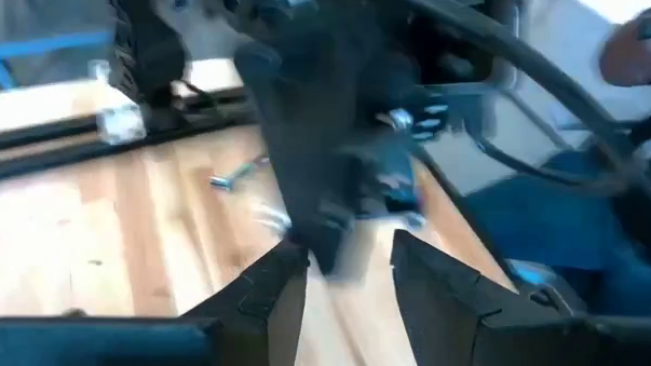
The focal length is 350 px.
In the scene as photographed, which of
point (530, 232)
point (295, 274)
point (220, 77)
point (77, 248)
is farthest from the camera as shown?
point (530, 232)

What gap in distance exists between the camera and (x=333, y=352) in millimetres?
391

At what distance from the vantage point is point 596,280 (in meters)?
0.745

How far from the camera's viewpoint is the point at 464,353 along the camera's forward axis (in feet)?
0.210

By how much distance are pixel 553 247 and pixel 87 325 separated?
90.3 centimetres

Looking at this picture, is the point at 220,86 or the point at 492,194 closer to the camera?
the point at 220,86

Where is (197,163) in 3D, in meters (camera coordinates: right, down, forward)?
(-0.190, -0.029, 0.517)

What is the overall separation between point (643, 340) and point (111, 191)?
1.774ft

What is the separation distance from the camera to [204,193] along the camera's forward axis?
488mm

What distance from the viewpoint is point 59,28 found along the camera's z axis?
169.5cm

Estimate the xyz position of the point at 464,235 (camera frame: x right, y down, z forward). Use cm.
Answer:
(20.2, 7.7, 50.6)

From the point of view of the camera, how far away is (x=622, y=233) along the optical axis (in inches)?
28.13

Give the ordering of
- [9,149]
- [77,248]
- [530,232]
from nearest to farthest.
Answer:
[77,248], [9,149], [530,232]

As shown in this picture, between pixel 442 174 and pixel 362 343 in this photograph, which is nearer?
pixel 362 343

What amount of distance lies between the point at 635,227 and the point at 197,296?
2.634 feet

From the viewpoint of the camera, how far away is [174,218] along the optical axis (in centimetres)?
46.0

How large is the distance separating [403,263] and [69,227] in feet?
1.585

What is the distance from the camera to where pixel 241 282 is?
0.231ft

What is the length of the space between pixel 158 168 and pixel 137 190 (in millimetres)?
43

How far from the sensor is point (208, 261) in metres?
0.432

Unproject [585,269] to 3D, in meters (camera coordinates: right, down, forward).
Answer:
(0.559, 0.186, 0.747)

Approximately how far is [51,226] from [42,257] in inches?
1.68

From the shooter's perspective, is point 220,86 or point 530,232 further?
point 530,232
